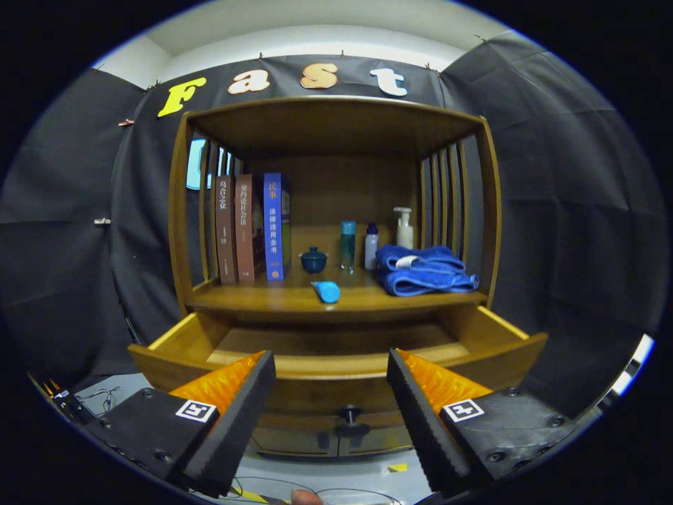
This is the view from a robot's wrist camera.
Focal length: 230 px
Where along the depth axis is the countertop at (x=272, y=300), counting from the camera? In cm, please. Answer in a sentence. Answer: In this image, the depth of the countertop at (x=272, y=300) is roughly 37.0 cm.
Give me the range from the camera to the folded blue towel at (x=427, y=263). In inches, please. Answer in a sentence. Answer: The folded blue towel at (x=427, y=263) is at a depth of 16.0 in.
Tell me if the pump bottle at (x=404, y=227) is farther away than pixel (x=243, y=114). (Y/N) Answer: Y
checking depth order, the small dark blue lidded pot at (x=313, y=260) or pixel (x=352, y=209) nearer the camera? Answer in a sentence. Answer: For the small dark blue lidded pot at (x=313, y=260) versus pixel (x=352, y=209), closer to the camera is the small dark blue lidded pot at (x=313, y=260).
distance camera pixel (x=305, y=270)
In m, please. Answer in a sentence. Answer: Measured from the camera, pixel (x=305, y=270) is 0.576 m away.
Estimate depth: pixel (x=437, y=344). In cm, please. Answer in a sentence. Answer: Looking through the camera, pixel (x=437, y=344) is about 39.3 cm away.
